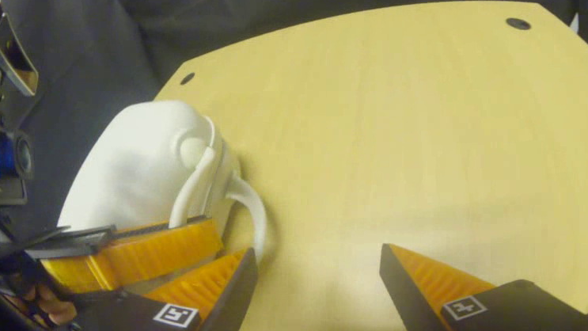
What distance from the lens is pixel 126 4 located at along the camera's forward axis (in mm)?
611

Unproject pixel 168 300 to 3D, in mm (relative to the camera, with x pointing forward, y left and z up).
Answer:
(83, 52, -62)

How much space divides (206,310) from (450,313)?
8.7 centimetres

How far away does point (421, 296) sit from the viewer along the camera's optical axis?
8.4 centimetres

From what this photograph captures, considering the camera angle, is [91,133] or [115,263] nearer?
[115,263]

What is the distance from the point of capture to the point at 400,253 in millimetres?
125

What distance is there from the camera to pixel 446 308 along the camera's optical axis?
0.213ft

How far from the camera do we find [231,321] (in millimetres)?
92

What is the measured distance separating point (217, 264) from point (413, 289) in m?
0.096

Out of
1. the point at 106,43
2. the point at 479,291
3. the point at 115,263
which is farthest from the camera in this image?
the point at 106,43

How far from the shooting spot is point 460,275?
91 millimetres

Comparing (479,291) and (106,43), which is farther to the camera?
(106,43)

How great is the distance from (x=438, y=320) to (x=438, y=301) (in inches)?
0.49

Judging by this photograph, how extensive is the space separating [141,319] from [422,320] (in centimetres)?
10.4

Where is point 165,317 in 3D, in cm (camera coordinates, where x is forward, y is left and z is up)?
(6.5, 4.5, -5.8)

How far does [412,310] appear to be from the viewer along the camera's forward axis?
8.8 cm

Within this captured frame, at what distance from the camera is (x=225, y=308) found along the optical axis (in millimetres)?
88
